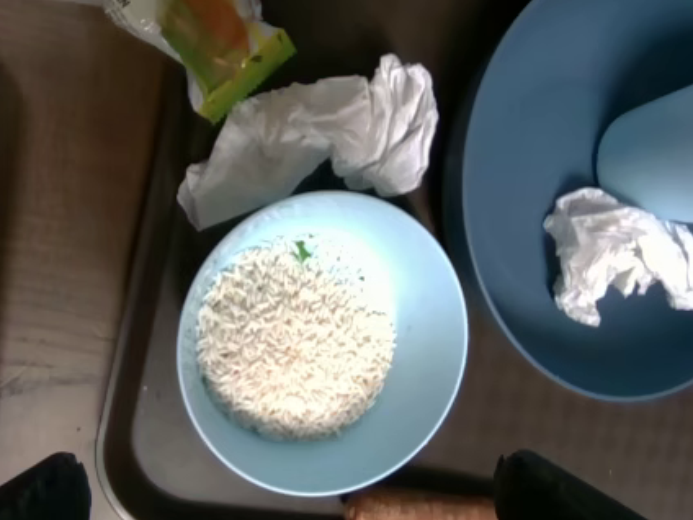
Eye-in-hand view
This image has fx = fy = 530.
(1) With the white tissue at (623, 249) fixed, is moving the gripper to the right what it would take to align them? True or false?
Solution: true
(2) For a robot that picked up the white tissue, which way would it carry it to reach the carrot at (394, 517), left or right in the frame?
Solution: left
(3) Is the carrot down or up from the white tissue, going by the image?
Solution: down
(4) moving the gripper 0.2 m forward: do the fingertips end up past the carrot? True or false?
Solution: true
